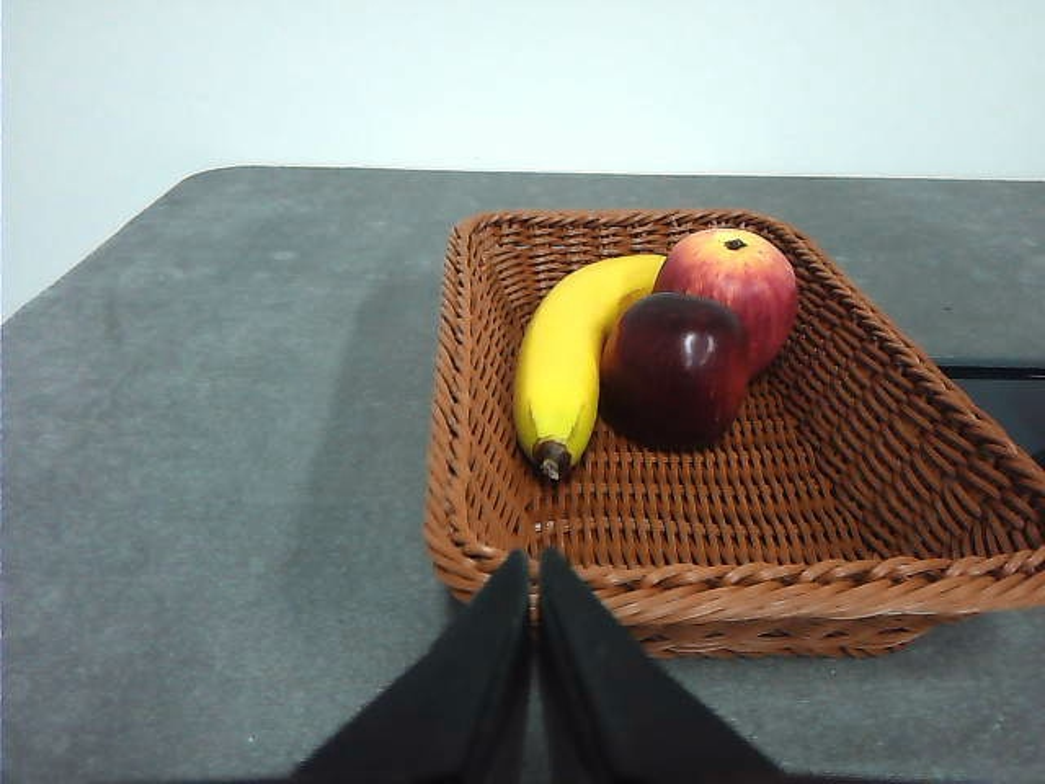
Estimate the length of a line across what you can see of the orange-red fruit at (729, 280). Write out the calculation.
True size ≈ 6.7 cm
Opposite edges: (684, 239), (788, 334)
Size in pixels = √((788 - 684)² + (334 - 239)²) = 141 px
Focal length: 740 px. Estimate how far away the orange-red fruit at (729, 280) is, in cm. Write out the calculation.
Distance = focal length · true size / size in pixels = 740 · 6.7 / 141 = 35.2 cm
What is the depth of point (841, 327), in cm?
34.2
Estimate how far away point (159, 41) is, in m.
0.649
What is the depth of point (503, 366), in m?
0.343
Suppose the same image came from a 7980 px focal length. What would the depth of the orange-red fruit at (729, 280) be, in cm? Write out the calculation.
Distance = focal length · true size / size in pixels = 7980 · 6.7 / 141 = 379.2 cm
